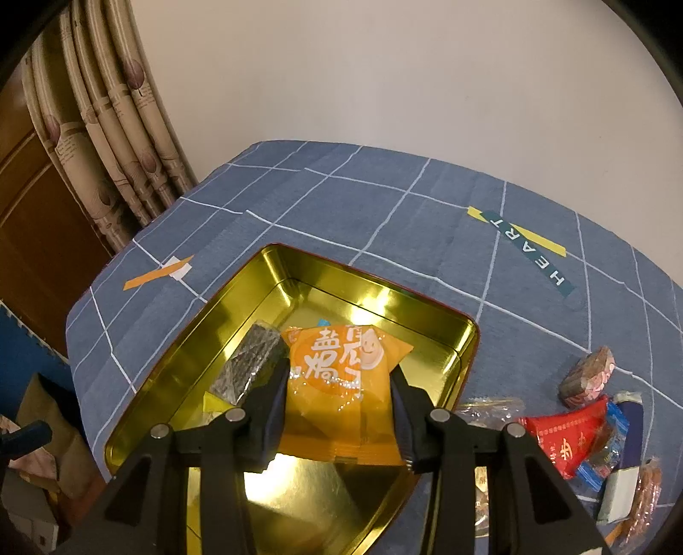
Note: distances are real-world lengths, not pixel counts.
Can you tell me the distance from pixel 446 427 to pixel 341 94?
47.2 centimetres

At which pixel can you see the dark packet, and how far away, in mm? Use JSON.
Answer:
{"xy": [256, 366], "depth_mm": 158}

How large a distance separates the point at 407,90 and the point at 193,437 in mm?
439

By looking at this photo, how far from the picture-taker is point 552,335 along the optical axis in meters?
0.17

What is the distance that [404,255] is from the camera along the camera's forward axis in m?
0.25

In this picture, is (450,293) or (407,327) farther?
(450,293)

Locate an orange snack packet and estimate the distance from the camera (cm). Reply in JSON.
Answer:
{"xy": [341, 366], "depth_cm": 9.8}

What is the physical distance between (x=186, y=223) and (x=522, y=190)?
1.694 ft

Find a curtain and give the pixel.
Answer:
(106, 128)

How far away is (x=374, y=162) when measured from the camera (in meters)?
0.37

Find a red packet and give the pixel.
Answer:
(568, 436)

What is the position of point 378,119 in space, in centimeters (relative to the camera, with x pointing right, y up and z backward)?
(6.8, 28.6, -35.5)

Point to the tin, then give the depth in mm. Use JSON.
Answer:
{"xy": [376, 299], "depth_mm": 188}

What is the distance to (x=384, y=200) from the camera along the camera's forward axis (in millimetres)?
304

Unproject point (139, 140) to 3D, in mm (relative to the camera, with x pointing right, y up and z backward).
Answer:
(-687, 538, -597)

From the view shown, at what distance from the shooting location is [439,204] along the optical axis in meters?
0.29

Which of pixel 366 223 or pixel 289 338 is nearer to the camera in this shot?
pixel 289 338

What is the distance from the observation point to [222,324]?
7.75 inches

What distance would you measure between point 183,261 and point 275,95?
0.38 metres

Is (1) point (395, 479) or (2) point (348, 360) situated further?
(1) point (395, 479)

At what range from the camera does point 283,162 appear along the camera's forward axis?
1.384ft

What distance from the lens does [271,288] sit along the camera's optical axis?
0.23 m
